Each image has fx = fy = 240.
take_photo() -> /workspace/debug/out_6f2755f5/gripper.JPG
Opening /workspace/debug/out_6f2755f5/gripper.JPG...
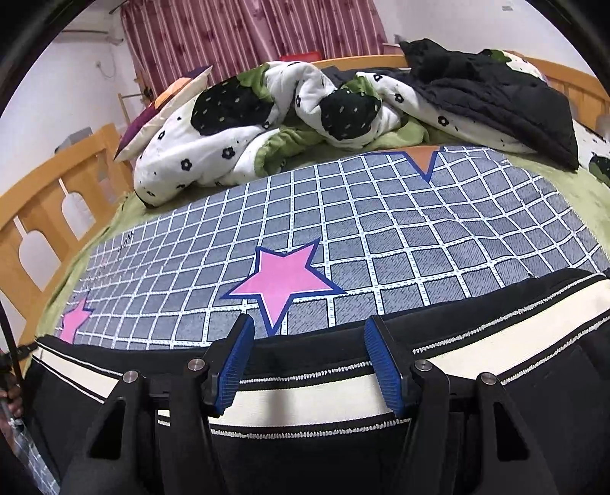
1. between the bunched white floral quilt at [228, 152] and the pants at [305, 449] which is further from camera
the bunched white floral quilt
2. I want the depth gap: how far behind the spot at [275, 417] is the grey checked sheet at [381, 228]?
approx. 13 cm
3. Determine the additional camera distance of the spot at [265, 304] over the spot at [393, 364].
approx. 14 cm
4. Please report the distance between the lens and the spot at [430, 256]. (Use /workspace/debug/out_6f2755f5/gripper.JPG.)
approx. 21 cm
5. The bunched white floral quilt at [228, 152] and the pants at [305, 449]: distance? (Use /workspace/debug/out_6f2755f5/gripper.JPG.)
approx. 47 cm
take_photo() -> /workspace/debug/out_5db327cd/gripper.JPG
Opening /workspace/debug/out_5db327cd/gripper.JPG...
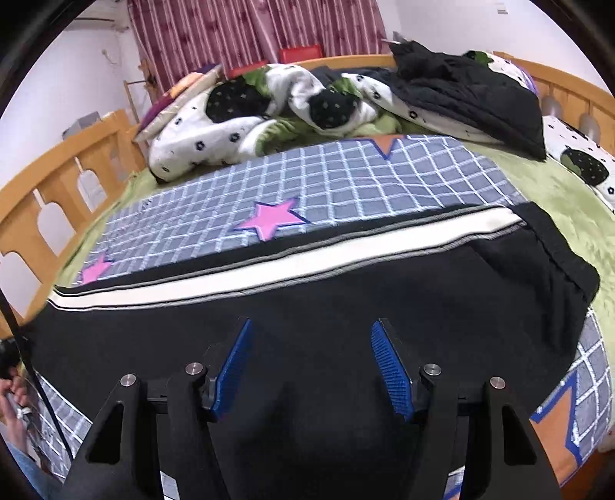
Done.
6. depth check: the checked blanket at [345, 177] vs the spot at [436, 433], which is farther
the checked blanket at [345, 177]
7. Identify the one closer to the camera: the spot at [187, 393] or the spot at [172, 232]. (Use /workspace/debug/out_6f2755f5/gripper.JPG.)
the spot at [187, 393]
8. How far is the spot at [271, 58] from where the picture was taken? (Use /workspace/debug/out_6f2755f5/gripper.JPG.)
approx. 145 cm
